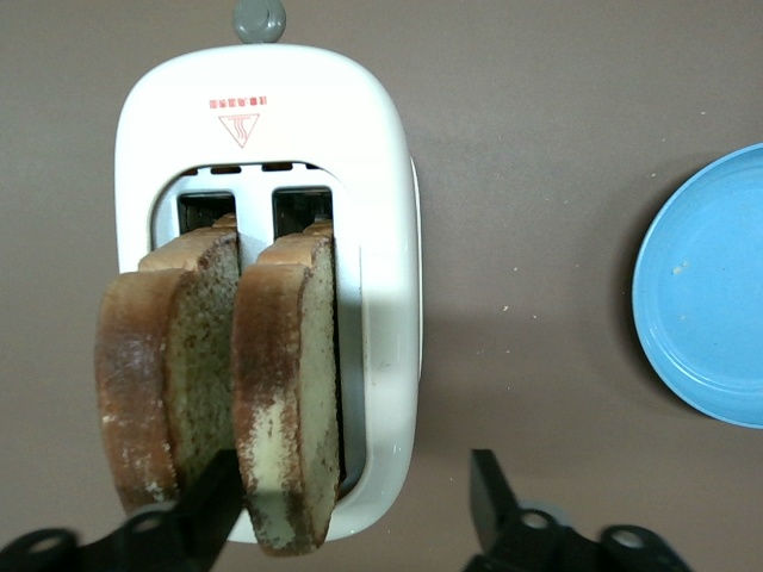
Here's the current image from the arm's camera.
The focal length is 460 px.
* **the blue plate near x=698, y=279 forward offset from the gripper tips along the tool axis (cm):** 17.2
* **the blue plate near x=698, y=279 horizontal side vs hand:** right
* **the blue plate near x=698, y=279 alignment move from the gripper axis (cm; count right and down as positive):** [23.5, -5.6]
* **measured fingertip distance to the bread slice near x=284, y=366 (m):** 0.060
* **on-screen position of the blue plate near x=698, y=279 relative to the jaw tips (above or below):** above
